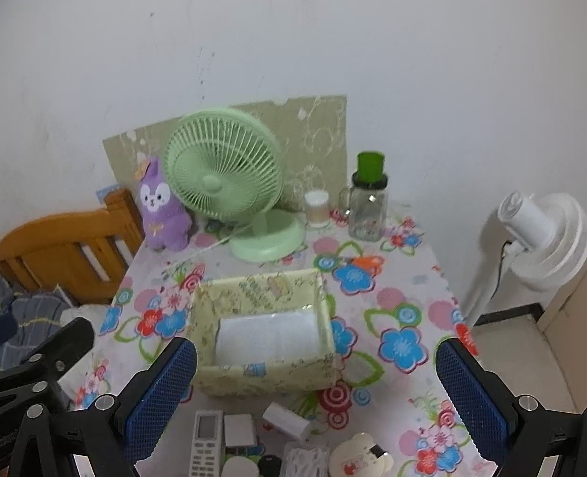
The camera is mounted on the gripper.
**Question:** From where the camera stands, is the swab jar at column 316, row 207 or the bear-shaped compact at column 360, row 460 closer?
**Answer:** That would be the bear-shaped compact.

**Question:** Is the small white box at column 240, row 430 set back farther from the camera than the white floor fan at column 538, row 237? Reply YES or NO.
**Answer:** NO.

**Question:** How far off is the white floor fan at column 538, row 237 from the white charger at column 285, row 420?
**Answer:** The distance is about 711 millimetres.

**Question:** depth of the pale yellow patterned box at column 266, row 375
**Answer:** I'd say 322 millimetres.

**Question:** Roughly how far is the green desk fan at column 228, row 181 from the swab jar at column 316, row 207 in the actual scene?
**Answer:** About 251 millimetres apart.

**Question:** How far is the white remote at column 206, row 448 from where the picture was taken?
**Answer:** Looks like 294 millimetres.

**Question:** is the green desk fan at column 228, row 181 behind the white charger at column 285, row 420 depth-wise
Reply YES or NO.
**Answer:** YES.

